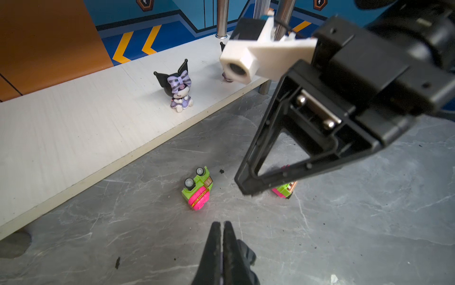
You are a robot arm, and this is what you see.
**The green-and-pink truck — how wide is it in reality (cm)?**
4.3 cm

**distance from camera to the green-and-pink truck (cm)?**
21.9 cm

